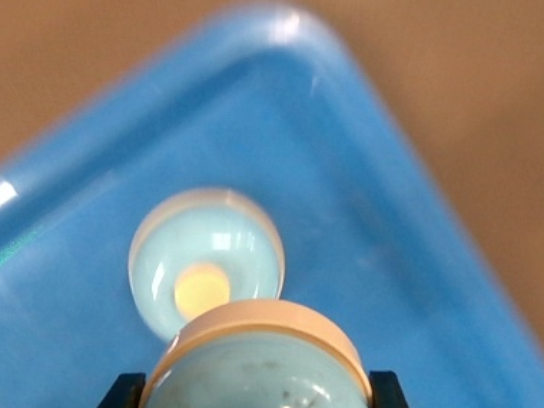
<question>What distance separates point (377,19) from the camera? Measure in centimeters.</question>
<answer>23cm.</answer>
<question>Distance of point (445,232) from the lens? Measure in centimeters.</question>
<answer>21cm.</answer>
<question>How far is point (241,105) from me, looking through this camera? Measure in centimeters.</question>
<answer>23cm.</answer>
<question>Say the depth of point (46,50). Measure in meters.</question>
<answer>0.23m.</answer>
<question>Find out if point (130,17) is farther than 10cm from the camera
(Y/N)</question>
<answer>Y.</answer>
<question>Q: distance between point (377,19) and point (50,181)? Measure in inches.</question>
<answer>6in.</answer>
